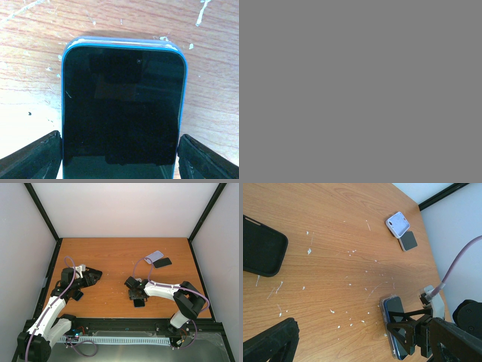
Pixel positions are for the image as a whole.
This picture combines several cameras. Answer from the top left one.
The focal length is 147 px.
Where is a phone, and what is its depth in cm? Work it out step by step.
Pixel: (123, 111)
Opposite edges: (61, 107), (182, 107)
Size in pixels = 182 − 61 = 121 px
Actual size ≈ 7.4 cm
Depth = focal length × actual size / size in pixels = 147 × 7.4 / 121 = 9.0 cm
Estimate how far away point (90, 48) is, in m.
0.080
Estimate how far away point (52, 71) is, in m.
0.099
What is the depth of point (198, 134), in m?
0.111
